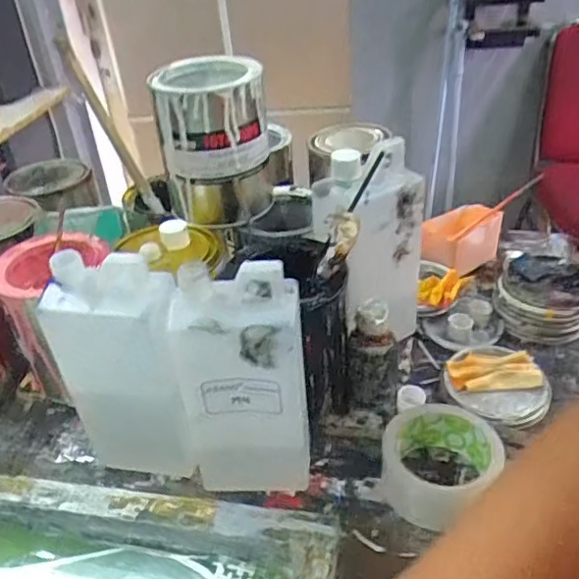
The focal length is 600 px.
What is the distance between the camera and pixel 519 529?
336 millimetres

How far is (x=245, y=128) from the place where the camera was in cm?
55.8

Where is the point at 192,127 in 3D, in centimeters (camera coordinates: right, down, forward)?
(-8.8, -14.8, 54.6)

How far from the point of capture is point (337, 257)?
50.3cm

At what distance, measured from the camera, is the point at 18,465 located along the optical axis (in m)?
0.572

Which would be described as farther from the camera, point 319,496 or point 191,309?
point 319,496

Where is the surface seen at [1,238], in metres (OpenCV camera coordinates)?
(-0.314, -0.055, 0.654)

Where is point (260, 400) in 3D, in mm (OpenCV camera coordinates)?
(-22, 86, 464)

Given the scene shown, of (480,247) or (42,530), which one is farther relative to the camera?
(480,247)

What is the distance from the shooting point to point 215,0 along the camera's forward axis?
1944 millimetres

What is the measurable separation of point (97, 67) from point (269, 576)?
6.385 ft

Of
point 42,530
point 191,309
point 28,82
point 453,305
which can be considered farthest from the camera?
point 28,82

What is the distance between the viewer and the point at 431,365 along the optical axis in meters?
0.655

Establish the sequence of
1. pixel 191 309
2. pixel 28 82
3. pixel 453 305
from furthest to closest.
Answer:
1. pixel 28 82
2. pixel 453 305
3. pixel 191 309

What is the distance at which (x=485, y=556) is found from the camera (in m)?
0.331

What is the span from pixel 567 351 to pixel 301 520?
1.215ft

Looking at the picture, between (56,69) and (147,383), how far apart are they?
1.721m

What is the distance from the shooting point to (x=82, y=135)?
2.068 metres

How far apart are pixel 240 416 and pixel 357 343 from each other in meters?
0.133

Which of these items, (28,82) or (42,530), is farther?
(28,82)

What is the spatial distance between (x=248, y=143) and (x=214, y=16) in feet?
5.465

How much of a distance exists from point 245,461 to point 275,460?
2.6 centimetres

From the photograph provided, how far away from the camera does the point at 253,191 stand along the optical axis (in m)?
0.607
